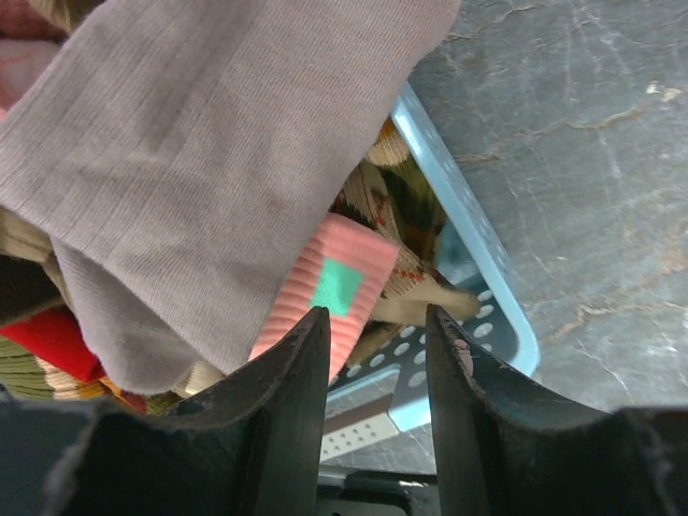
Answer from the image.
depth reading for the spot at (324, 91):
131 mm
range the spot at (248, 203) to the spot at (416, 471):
229 mm
Euclidean distance the spot at (59, 387) to the spot at (303, 272):
151 mm
the spot at (416, 471) depth value:
290 mm
measured distance the spot at (324, 91) to the spot at (572, 32):
124 mm
depth at the spot at (248, 203):
133 mm
